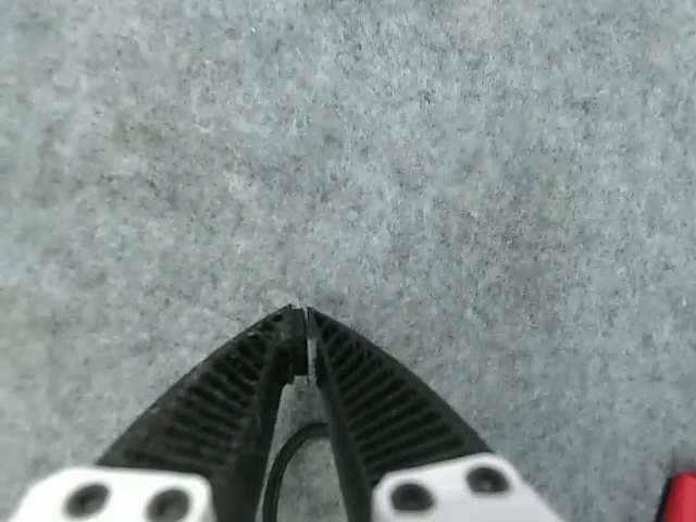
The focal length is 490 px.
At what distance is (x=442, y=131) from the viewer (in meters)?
0.152

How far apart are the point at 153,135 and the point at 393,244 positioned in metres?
0.075

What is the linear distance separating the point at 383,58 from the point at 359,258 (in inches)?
2.44

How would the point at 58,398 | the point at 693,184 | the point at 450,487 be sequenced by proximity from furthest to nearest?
1. the point at 693,184
2. the point at 58,398
3. the point at 450,487

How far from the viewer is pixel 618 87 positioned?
0.532 ft

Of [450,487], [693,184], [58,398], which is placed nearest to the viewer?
[450,487]

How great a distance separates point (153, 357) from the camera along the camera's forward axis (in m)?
0.133

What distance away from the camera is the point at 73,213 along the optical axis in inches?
5.25

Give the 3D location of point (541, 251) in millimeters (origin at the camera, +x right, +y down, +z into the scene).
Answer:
(62, 0, 153)

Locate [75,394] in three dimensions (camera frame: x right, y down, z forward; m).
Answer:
(-0.068, 0.036, 0.128)

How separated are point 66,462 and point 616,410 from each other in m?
0.157

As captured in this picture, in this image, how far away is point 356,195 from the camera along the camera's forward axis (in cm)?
14.7

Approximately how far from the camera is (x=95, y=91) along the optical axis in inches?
5.41

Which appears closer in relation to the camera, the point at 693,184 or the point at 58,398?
the point at 58,398

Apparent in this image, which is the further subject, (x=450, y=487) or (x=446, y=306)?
(x=446, y=306)

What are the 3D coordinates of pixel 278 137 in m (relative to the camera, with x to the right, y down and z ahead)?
(-0.018, -0.034, 0.144)

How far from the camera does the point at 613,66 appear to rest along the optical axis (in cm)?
16.3

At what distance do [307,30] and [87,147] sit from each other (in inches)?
2.81

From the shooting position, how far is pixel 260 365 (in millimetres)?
108

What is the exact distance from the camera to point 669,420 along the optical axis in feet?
0.514

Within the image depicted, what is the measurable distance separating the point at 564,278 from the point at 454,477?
97 millimetres

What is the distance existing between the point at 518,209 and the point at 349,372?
0.081 m
